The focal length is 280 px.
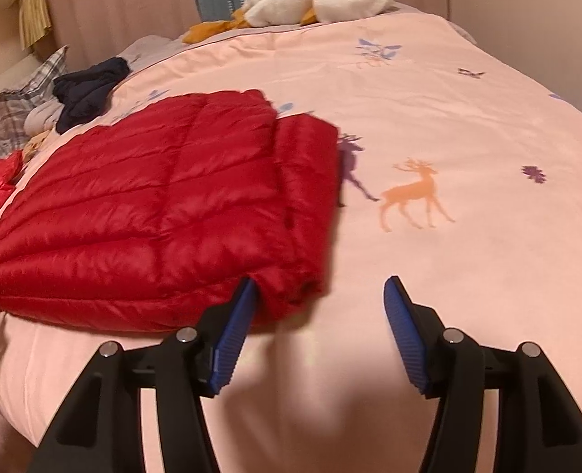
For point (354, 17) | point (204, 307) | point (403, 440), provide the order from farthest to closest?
point (354, 17), point (204, 307), point (403, 440)

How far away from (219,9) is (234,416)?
63.08 inches

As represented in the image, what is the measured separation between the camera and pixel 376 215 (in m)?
0.191

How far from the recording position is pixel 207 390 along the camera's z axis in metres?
0.068

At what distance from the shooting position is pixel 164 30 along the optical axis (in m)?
1.120

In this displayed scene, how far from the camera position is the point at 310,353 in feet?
0.452

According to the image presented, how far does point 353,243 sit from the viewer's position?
18.0cm

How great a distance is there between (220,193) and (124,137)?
0.133 metres

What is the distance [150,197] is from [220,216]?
0.051 m

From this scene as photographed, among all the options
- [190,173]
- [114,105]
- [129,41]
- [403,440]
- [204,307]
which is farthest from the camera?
[129,41]

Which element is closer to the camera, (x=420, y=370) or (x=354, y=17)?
(x=420, y=370)

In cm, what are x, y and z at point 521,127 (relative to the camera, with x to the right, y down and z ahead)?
(26.5, -12.2, 22.3)

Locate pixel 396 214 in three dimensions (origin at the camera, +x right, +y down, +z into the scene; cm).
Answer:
(7.4, -1.5, 18.8)

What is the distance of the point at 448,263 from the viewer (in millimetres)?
154

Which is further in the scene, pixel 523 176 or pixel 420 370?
pixel 523 176

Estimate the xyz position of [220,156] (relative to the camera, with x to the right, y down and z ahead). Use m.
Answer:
(-0.046, -0.051, 0.172)

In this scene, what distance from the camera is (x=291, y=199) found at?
0.520 feet

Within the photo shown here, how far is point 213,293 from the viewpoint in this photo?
5.24 inches

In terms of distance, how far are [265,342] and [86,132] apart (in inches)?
13.73

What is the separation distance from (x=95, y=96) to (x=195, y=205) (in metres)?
0.833

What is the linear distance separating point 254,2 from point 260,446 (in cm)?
102.4

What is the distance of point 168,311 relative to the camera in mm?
135

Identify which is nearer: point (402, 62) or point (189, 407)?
point (189, 407)
